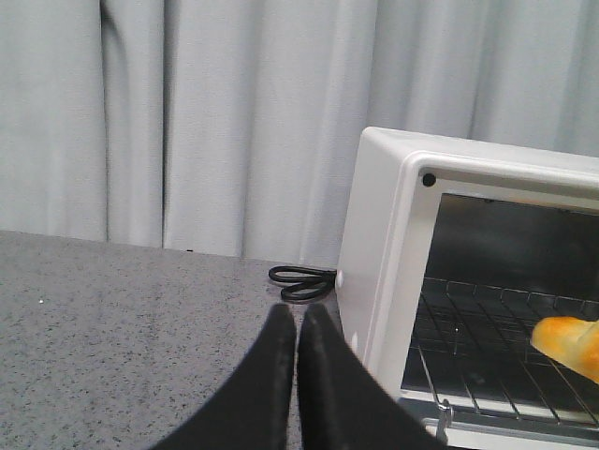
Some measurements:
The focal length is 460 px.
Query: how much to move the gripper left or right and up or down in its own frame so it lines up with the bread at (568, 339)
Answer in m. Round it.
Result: Move the gripper 0.18 metres right and 0.12 metres down.
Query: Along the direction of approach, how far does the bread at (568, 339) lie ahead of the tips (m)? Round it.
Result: Roughly 0.15 metres ahead of the tips.
